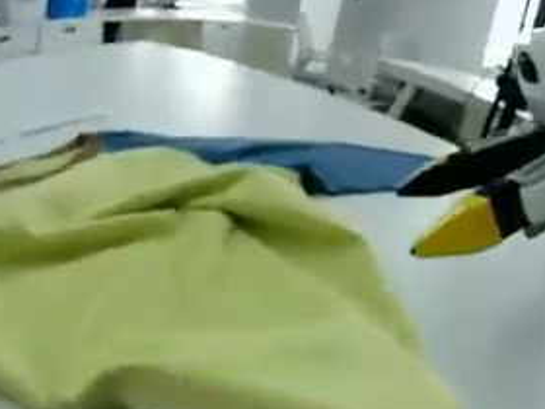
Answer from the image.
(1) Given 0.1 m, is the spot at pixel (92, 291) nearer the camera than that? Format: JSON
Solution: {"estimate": false}
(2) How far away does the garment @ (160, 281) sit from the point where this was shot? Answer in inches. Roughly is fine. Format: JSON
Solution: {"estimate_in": 8}
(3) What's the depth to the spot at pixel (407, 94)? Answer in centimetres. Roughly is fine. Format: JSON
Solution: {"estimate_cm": 208}
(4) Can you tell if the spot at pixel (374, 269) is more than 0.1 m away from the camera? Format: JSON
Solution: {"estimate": true}
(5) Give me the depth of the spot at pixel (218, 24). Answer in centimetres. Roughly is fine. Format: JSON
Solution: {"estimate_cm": 286}
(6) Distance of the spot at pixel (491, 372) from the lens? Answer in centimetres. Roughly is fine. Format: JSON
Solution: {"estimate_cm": 20}
